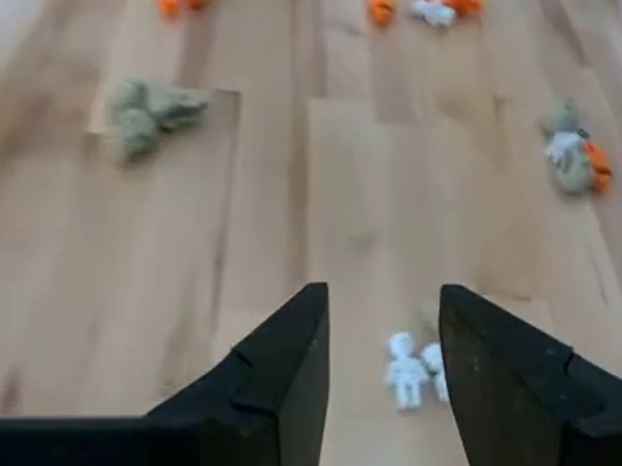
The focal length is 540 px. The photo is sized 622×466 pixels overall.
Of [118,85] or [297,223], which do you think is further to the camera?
[118,85]

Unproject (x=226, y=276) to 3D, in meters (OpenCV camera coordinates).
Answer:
(-0.043, 0.022, 0.277)

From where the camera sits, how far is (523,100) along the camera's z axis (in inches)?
14.68

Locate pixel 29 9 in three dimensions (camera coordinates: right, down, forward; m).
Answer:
(-0.197, -0.157, 0.377)

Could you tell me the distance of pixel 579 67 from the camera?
40.0 centimetres

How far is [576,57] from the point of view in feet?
1.333

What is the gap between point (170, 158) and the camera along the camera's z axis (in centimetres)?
31.5

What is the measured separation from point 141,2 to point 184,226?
202 mm

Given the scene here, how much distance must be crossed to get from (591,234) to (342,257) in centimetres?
15.2

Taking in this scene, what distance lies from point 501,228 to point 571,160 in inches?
2.70

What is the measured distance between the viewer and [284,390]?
0.065m

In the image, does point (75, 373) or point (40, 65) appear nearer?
point (75, 373)

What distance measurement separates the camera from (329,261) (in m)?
0.287

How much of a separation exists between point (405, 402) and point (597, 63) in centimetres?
32.2

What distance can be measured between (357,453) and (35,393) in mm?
141

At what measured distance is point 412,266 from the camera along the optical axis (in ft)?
0.952

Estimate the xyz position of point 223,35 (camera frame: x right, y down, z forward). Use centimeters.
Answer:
(-6.2, -14.0, 38.0)

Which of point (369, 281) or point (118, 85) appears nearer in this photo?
point (369, 281)

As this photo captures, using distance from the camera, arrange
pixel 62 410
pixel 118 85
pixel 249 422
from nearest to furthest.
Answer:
pixel 249 422 < pixel 62 410 < pixel 118 85

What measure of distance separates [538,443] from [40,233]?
0.275 m

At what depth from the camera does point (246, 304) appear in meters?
0.270

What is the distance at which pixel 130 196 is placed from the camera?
0.981 ft

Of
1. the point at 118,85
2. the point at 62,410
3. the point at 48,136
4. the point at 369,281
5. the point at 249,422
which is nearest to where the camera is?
the point at 249,422
